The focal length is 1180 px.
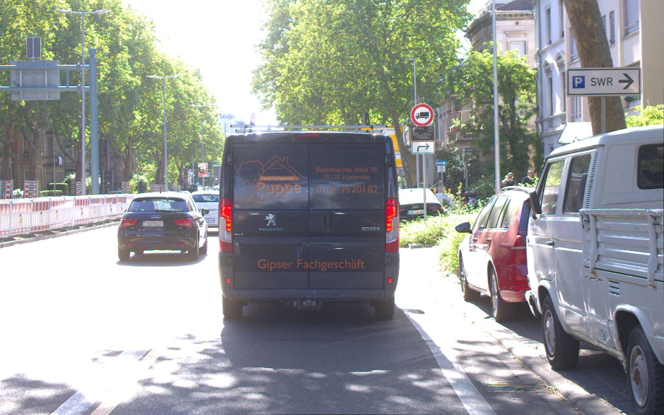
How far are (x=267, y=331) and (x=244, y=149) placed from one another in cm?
195

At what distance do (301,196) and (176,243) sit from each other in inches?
457

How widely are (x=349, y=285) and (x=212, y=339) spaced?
169 centimetres

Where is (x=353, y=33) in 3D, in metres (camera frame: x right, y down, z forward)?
(1.37, -9.55, 66.92)

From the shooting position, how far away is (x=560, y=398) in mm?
8877

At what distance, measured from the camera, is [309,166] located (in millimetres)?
12714

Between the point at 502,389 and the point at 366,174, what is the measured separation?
4.09 m

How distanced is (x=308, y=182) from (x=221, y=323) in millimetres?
1990

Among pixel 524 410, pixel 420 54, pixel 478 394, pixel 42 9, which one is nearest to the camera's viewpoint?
pixel 524 410

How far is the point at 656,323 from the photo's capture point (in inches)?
276

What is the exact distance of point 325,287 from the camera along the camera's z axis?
12768 mm

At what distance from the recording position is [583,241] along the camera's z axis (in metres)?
8.60

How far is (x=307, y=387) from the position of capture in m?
9.21

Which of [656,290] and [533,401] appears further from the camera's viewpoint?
[533,401]

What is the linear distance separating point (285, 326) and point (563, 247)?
4590 millimetres

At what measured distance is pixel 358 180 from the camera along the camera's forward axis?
12745mm

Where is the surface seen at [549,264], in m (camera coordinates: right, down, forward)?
(1.84, 0.51, 9.90)

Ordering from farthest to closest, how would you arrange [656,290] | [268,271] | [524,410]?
[268,271] → [524,410] → [656,290]

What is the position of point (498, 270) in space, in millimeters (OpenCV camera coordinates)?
(1912, 759, 13460)

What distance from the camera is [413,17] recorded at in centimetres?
6729

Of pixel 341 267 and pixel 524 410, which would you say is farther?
pixel 341 267

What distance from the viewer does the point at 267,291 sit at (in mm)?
12768

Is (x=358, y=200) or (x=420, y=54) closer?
(x=358, y=200)
